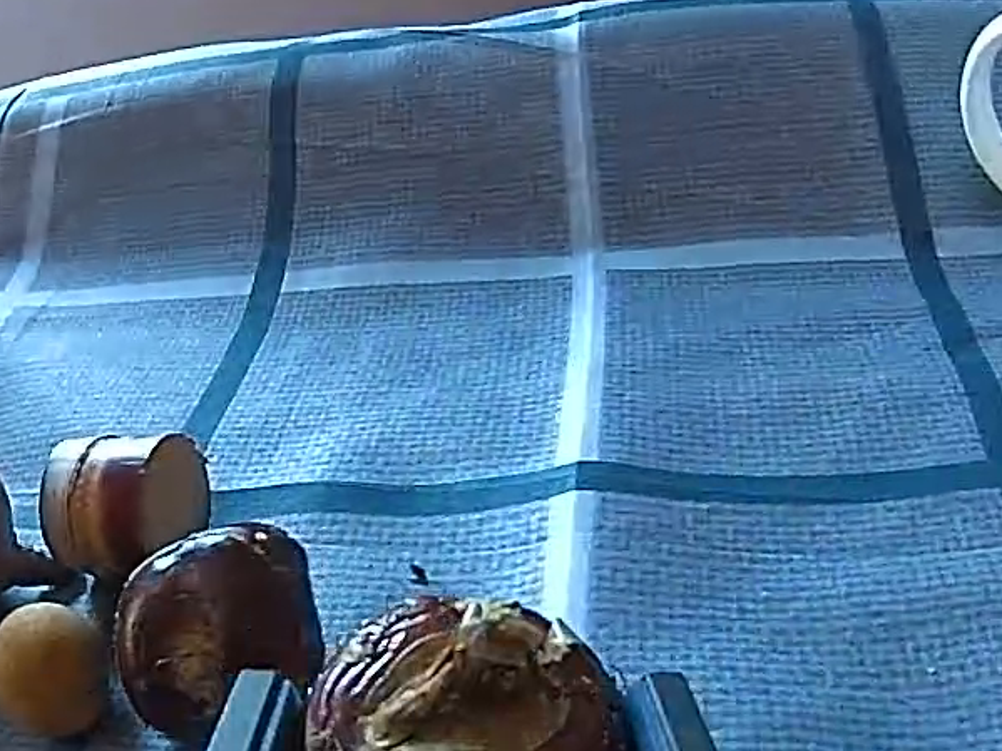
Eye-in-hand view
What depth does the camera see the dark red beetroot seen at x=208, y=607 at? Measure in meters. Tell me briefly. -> Depth: 0.188 m.
